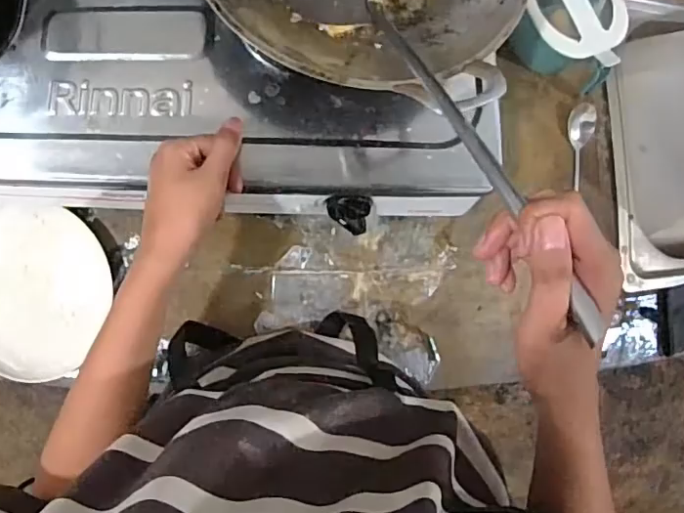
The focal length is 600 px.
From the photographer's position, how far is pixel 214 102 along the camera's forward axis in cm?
49.9

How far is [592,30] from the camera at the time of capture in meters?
0.604

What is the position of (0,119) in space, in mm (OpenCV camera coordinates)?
(-305, -115, 466)

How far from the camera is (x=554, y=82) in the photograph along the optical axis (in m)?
0.683

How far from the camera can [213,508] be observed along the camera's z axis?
29.7cm

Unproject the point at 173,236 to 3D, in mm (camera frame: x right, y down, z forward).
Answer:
(-123, -14, 431)

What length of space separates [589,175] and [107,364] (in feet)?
1.865

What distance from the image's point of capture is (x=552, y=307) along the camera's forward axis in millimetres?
282

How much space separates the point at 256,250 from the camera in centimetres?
62.7

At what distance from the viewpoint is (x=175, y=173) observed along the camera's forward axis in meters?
0.444

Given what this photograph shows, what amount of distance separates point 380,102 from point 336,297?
0.713 feet

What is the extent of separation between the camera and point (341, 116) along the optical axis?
51.6 centimetres

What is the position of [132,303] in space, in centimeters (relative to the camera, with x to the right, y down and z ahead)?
(-15.1, 3.7, 41.9)

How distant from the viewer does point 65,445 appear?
0.398 meters
